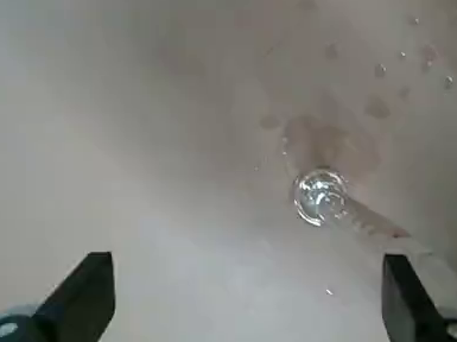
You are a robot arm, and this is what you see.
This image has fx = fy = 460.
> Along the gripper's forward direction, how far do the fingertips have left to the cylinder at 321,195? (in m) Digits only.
0.299
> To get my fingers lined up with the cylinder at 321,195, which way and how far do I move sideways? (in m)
right 0.049
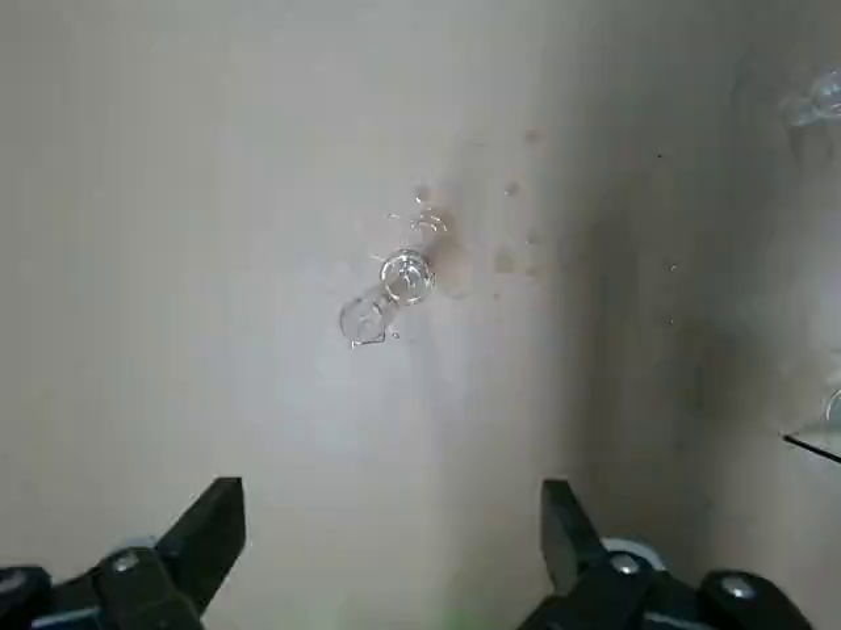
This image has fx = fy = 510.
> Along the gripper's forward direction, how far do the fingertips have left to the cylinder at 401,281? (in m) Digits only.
0.414
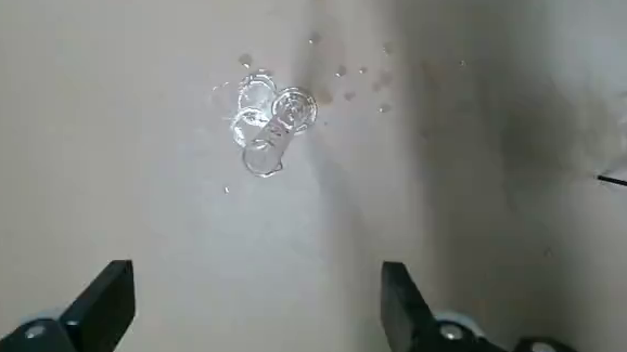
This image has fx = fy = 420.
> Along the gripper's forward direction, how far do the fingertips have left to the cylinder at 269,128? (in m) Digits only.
0.419
